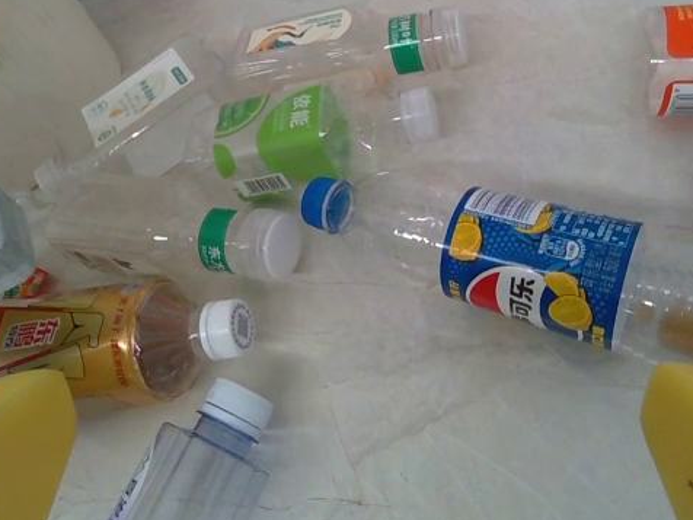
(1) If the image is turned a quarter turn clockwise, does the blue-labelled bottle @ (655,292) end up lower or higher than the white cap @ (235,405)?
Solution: lower
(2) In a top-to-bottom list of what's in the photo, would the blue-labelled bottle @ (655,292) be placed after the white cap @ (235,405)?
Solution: no
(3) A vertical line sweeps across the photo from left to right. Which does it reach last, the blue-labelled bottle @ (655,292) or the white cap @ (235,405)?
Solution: the blue-labelled bottle
